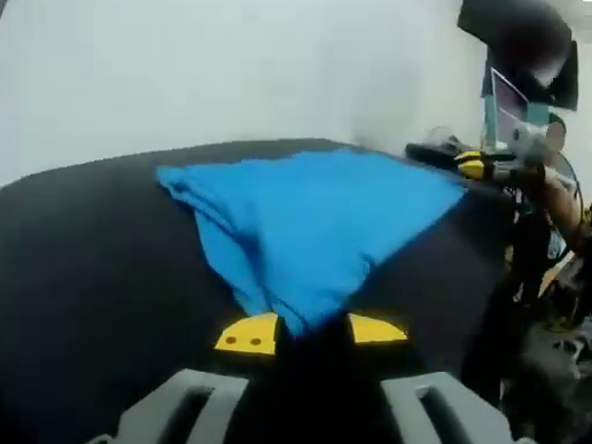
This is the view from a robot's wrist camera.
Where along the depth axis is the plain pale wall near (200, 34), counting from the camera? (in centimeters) 46.9 cm
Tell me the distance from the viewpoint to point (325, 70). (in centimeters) 76.2 cm
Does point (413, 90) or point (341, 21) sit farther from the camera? point (413, 90)
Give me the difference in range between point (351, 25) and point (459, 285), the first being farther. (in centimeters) 56.7 cm
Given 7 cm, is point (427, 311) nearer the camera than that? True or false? false
